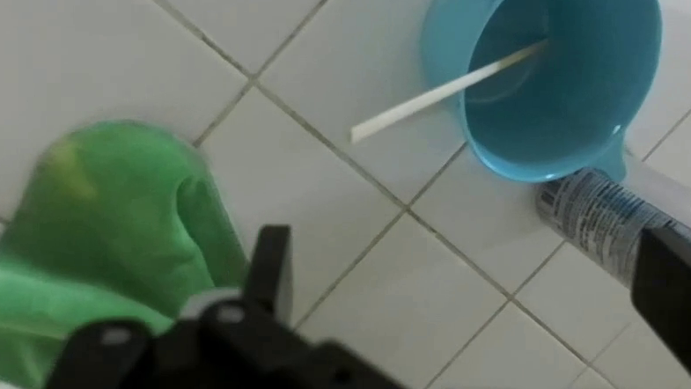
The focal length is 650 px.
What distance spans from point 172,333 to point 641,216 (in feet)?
0.830

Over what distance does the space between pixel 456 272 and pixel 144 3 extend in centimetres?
22.8

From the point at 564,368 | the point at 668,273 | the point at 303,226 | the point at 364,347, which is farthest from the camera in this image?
the point at 564,368

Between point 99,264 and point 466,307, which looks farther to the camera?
point 466,307

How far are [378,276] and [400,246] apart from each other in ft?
0.069

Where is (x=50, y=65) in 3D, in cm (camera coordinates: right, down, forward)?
(-11.5, -5.0, 25.0)

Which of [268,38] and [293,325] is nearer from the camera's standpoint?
[268,38]

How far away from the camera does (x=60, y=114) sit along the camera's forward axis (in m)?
0.259

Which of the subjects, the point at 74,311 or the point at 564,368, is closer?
the point at 74,311

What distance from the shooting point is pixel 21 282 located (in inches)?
10.09

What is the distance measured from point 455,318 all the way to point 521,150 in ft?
0.440

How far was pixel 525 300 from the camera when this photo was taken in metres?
0.413

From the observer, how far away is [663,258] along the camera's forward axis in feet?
0.486

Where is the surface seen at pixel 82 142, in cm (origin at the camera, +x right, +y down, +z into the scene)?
(-10.6, -2.1, 26.0)

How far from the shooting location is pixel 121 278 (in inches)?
11.15

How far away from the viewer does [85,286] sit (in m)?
0.274

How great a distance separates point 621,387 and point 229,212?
0.350 metres

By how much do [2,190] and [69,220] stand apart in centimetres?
2.9

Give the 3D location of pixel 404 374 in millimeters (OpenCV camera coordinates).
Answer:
(36, 111, 402)

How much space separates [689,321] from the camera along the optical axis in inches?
5.41

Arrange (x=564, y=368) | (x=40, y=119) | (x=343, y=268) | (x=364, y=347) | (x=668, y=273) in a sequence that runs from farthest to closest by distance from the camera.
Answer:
(x=564, y=368) → (x=364, y=347) → (x=343, y=268) → (x=40, y=119) → (x=668, y=273)

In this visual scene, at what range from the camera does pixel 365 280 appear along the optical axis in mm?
358

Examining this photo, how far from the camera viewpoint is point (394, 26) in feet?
0.970
